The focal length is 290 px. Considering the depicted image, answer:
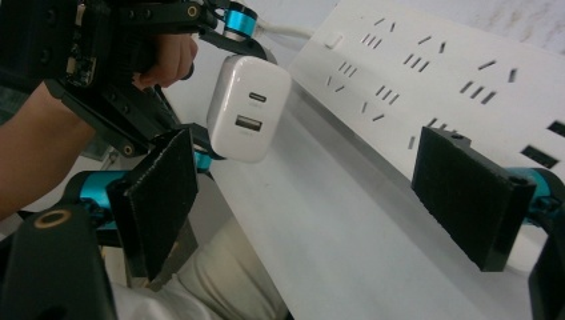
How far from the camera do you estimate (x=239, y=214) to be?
10.83 inches

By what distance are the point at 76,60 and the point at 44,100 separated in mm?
134

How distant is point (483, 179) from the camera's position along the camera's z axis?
7.8cm

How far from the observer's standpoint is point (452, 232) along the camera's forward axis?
9.2cm

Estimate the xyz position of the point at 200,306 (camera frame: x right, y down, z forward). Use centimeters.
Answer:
(-11.5, 20.7, 40.8)

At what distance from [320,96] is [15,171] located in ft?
1.026

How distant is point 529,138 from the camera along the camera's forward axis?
0.415 ft

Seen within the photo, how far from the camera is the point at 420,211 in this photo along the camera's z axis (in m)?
0.173

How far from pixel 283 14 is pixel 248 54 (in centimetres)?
23.7

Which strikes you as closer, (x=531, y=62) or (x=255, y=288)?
(x=531, y=62)

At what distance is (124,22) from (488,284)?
0.764ft

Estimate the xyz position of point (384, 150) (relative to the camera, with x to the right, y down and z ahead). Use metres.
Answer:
(0.060, -0.006, 0.170)

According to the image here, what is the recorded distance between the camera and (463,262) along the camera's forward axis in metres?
0.151

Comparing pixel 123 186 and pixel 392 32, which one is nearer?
pixel 123 186

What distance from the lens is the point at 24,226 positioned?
0.063 meters

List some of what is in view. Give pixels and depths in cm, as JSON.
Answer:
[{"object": "charger", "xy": [249, 119], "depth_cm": 13.3}]

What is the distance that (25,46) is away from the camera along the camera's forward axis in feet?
0.451

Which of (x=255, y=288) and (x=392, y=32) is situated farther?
(x=255, y=288)
